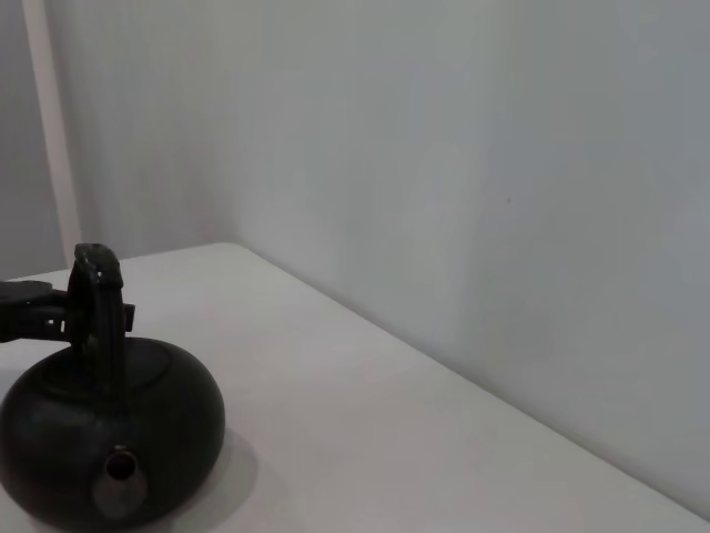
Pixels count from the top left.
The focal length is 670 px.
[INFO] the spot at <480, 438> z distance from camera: 46.9 cm
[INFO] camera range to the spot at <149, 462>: 35.5 cm
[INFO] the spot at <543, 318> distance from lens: 46.6 cm
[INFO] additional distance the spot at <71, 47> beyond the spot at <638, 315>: 69.9 cm
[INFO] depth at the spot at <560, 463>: 44.4 cm
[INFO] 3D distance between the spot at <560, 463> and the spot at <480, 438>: 5.5 cm
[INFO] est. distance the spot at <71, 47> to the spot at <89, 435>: 93.9 cm
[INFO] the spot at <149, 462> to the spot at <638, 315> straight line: 29.2 cm
